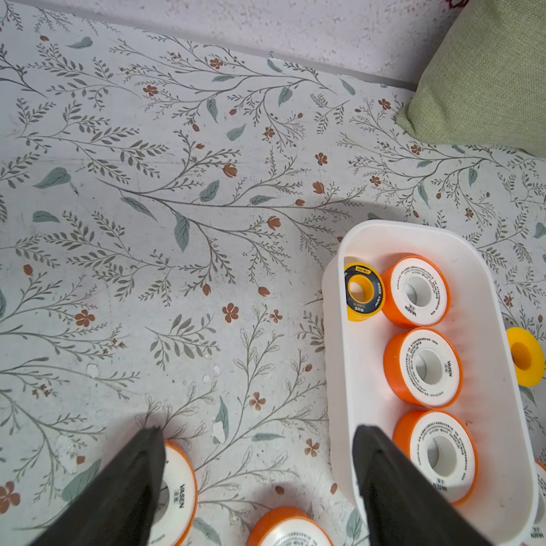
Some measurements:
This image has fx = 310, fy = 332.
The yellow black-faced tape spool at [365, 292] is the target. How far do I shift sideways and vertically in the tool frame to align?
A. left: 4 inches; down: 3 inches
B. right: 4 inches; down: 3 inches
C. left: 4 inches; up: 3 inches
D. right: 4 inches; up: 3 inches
B

